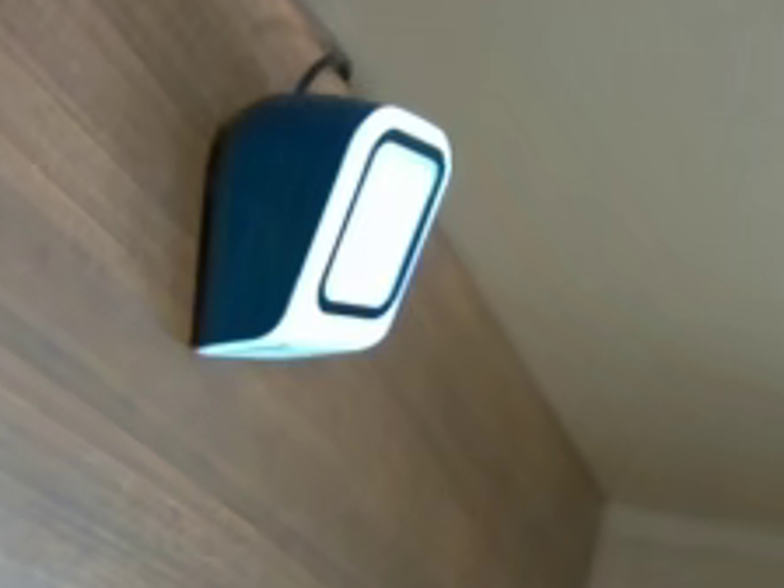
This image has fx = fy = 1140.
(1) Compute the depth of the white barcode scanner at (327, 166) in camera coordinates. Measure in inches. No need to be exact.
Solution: It's 18 in away.
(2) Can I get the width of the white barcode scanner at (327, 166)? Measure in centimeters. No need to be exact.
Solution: Somewhere near 10 cm.
